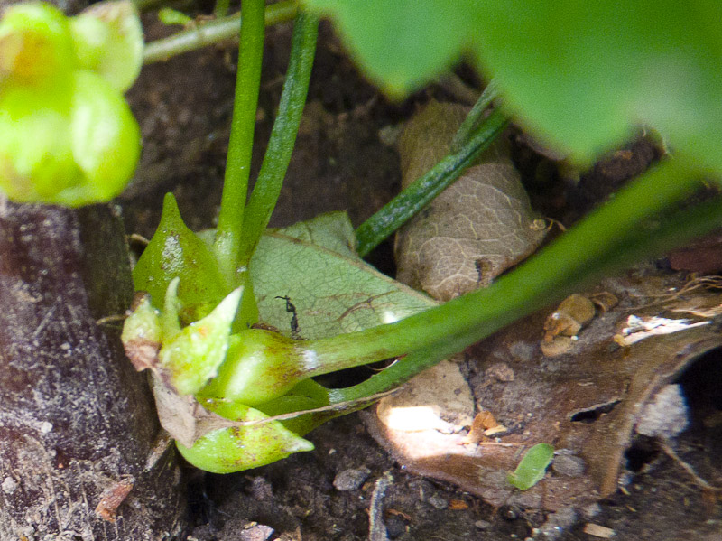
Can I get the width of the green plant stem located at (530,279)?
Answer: around 4 millimetres
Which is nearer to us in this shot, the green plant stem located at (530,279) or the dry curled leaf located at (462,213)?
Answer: the green plant stem
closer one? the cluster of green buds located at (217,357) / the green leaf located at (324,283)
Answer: the cluster of green buds
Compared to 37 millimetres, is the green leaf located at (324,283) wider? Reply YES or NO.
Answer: NO
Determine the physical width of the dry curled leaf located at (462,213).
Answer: around 18 millimetres
